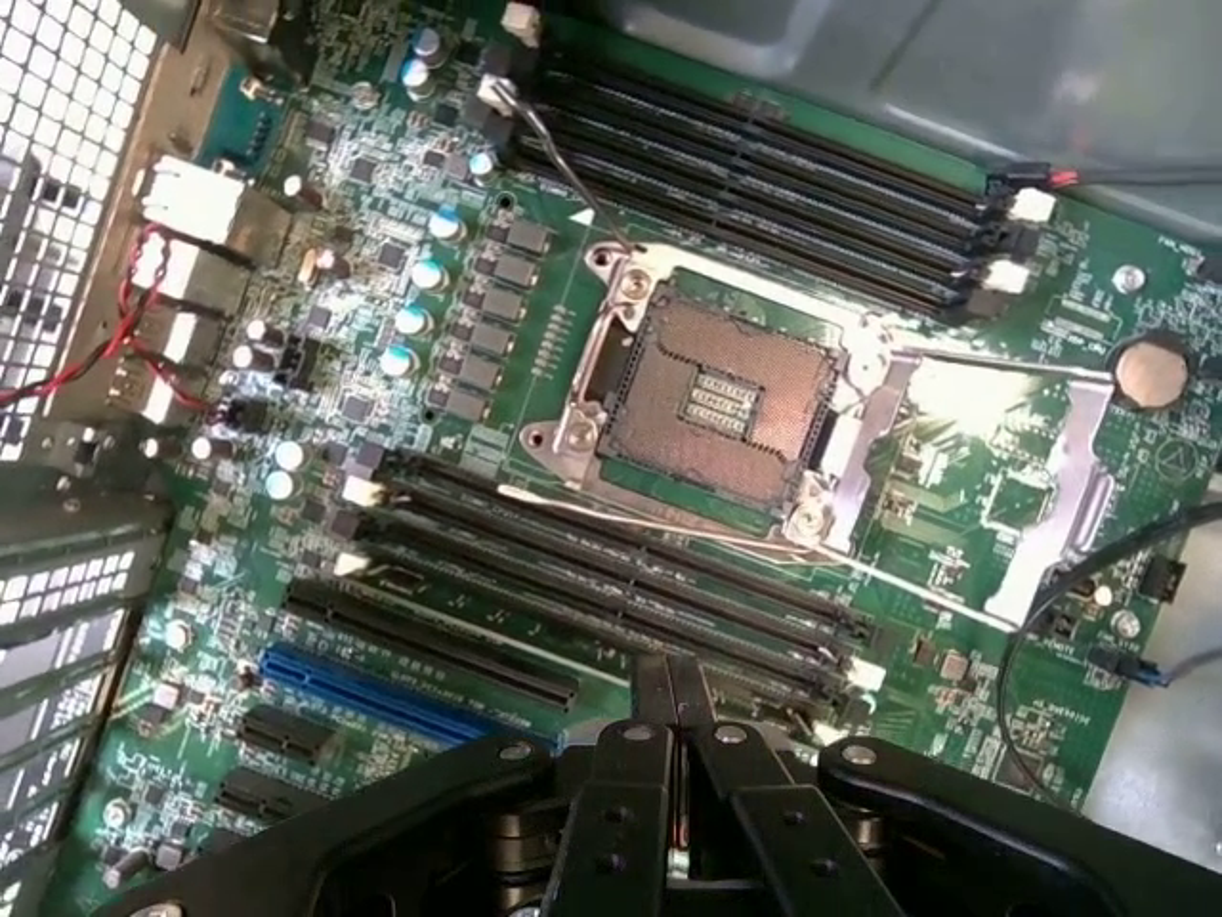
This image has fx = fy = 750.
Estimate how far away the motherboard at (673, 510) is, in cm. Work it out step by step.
True size ≈ 29.9 cm
Edge pixels: (145, 440), (1176, 577)
Size in pixels = √((1176 − 145)² + (577 − 440)²) = 1040 px
Distance = focal length × true size ÷ size in pixels = 750 × 29.9 ÷ 1040 = 21.6 cm
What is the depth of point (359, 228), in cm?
22.1
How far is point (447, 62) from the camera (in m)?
0.219
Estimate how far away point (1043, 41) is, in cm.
16.2
